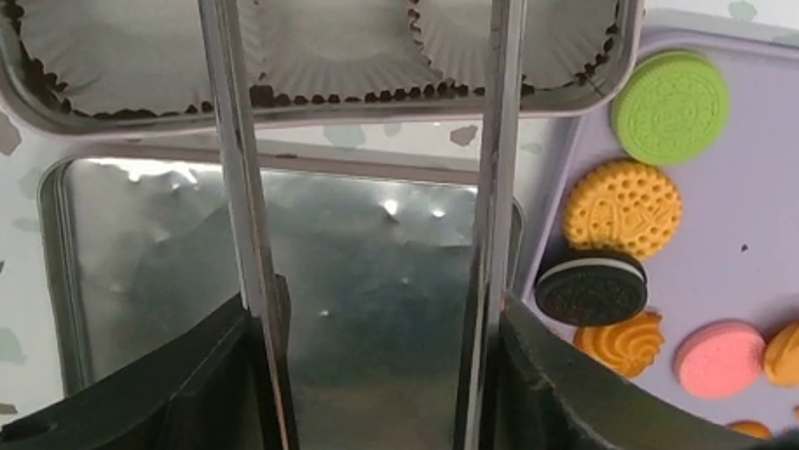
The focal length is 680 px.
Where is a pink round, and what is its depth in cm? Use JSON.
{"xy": [717, 360], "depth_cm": 32.1}
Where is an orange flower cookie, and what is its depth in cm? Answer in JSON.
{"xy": [625, 346], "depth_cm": 30.4}
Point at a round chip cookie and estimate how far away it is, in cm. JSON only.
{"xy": [625, 206], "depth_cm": 27.0}
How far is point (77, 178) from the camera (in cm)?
25.9
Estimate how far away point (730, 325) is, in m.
0.32
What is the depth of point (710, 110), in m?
0.26
